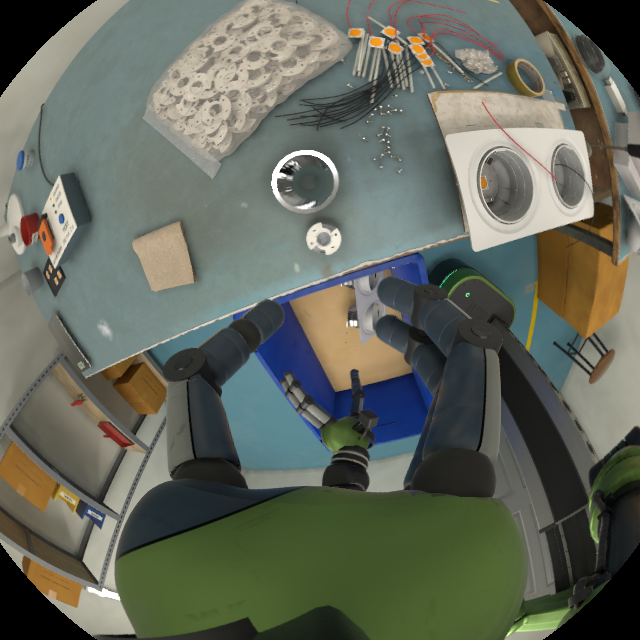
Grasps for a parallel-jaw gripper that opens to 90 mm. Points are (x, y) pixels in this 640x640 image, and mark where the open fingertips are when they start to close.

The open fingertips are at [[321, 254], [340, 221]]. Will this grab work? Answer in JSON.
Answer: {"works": true}

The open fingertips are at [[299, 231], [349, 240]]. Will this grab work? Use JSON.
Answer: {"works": true}

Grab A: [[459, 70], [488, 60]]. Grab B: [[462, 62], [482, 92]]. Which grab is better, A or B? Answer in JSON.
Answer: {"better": "A", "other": "slips"}

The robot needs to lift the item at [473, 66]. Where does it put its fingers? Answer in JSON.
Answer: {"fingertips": [[459, 50], [485, 77]]}

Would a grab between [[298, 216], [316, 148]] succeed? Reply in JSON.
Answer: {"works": true}

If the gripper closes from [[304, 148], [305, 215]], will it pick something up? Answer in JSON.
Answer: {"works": true}

